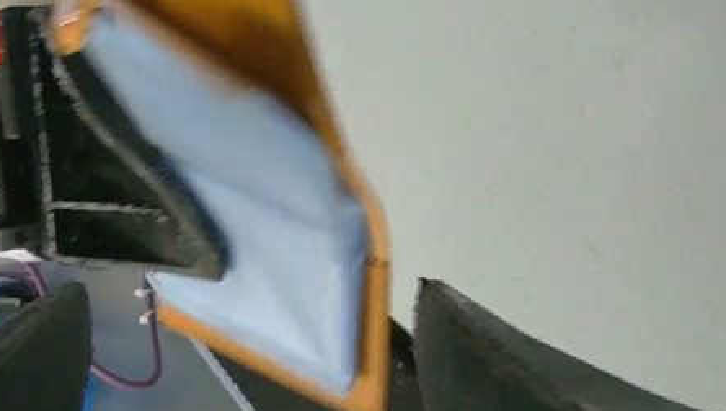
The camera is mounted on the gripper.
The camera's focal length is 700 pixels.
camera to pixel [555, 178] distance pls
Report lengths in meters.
Roughly 0.382 m
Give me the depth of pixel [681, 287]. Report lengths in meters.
Roughly 0.336 m
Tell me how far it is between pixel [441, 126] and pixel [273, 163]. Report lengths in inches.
Roughly 9.3 in
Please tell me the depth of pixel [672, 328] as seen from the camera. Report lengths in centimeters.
Roughly 33.7 cm
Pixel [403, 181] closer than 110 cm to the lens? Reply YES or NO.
YES
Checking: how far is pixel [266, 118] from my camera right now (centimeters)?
Roughly 20.2 cm
